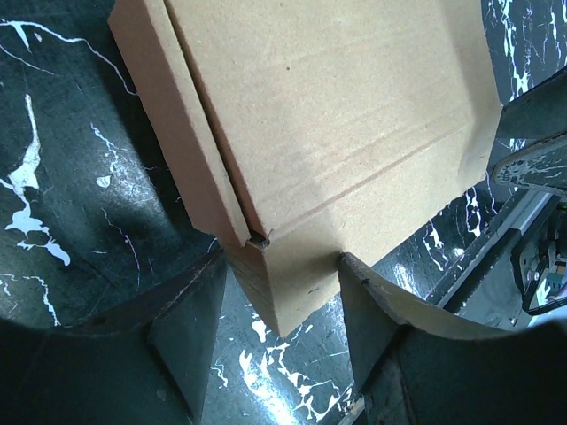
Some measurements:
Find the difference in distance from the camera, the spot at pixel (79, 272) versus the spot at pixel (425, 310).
5.4 cm
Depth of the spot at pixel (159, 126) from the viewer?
13.5 cm
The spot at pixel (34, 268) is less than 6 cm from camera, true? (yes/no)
No
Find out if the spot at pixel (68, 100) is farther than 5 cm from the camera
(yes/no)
Yes
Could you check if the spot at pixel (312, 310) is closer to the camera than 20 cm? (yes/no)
Yes
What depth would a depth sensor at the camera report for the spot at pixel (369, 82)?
14.3 cm
